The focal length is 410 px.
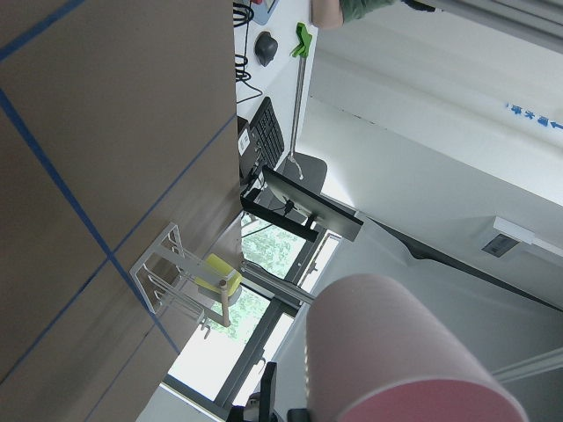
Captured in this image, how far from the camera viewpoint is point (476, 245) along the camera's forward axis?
2.75 metres

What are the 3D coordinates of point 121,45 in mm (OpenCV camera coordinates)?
(-193, -203, 492)

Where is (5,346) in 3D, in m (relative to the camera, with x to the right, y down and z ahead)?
(-0.373, 0.180, 0.549)

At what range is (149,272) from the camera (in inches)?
31.89

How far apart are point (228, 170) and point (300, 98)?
72.0 centimetres

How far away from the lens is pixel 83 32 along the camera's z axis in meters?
0.43

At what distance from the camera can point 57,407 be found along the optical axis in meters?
0.76

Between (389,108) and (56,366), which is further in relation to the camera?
(389,108)

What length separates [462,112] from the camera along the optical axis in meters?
2.43

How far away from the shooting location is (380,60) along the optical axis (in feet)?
8.14

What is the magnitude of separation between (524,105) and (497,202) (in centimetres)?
68.8

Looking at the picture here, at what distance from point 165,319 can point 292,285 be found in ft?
1.77

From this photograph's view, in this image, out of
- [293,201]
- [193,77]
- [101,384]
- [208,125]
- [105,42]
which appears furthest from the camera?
[293,201]

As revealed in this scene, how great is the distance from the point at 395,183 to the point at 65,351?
234.2 centimetres

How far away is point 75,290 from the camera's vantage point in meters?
0.64

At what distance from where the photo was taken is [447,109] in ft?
8.04

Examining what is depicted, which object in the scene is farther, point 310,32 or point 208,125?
point 310,32

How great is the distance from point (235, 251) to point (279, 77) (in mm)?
589

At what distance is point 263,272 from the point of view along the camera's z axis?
1.51 meters

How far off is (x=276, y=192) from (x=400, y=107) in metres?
1.47

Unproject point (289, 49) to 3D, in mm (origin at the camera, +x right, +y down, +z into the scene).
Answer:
(25, -514, 1282)

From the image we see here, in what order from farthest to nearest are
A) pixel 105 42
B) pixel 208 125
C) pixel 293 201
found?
pixel 293 201
pixel 208 125
pixel 105 42

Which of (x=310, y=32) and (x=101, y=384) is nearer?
(x=101, y=384)
